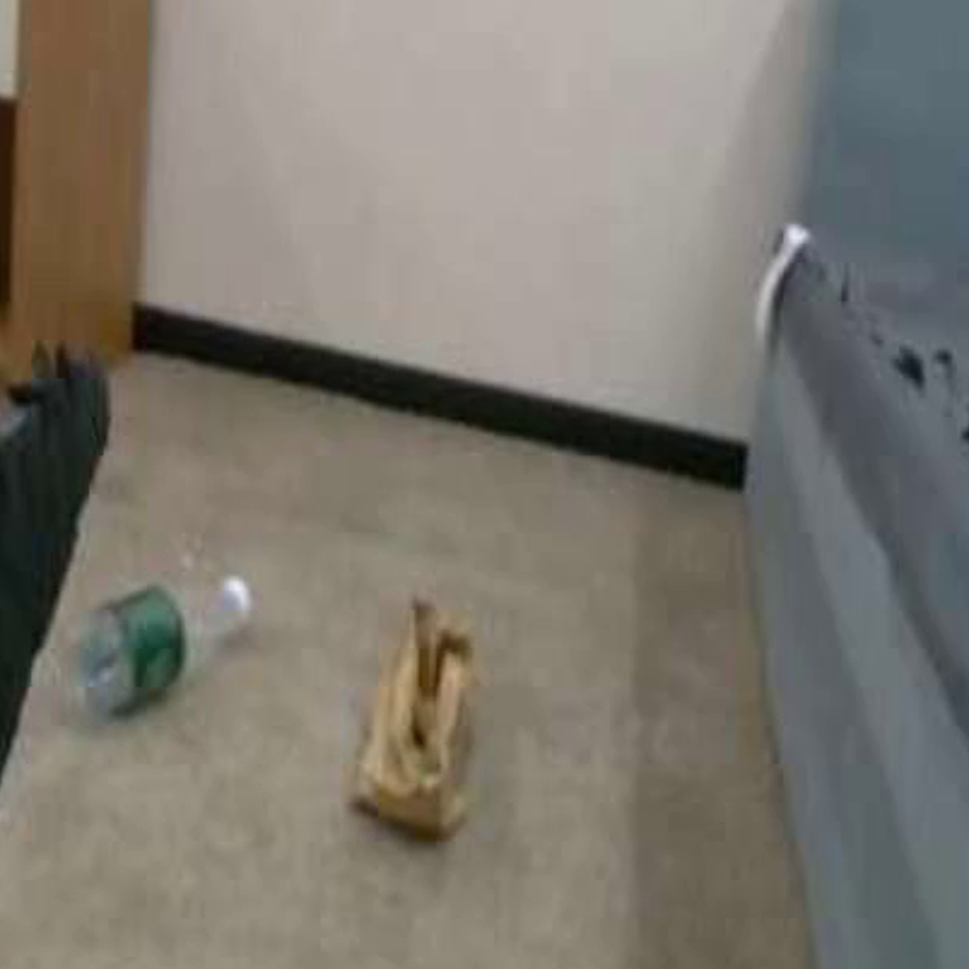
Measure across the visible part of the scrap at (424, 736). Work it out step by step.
Real size ≈ 15.4 cm
Edge pixels: (398, 831), (455, 626)
Apparent size = √((455 - 398)² + (831 - 626)²) = 213 px
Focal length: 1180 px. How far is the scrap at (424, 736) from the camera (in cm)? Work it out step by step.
Depth = focal length × real size / apparent size = 1180 × 15.4 / 213 = 85.3 cm
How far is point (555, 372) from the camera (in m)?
1.538
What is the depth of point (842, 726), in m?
0.689
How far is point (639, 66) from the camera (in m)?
1.462
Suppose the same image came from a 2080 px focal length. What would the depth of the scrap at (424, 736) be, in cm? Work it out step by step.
Depth = focal length × real size / apparent size = 2080 × 15.4 / 213 = 150.4 cm
